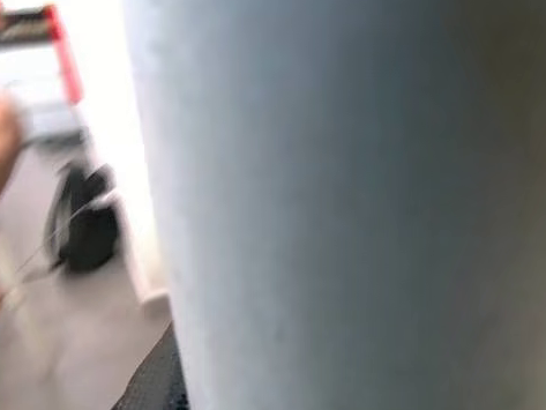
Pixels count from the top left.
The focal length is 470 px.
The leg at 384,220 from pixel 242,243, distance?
The distance is about 1.6 cm.
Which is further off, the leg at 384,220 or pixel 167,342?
Pixel 167,342 is more distant.
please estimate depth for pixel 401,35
Approximately 4.3 cm.
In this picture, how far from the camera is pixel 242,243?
Somewhere near 5.4 cm.
